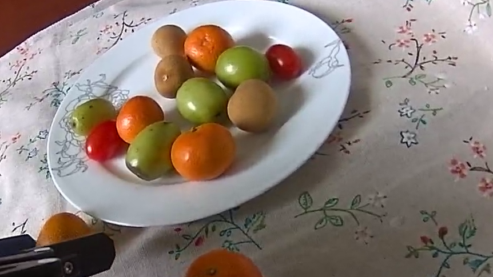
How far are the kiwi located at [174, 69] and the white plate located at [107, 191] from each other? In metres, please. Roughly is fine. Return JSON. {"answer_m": 0.09}
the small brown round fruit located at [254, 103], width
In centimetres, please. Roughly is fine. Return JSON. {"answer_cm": 3}
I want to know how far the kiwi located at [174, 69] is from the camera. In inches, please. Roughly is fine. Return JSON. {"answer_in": 10}
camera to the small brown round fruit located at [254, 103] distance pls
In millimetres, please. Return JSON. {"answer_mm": 227}
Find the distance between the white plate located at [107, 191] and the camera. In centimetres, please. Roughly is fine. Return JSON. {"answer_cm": 24}
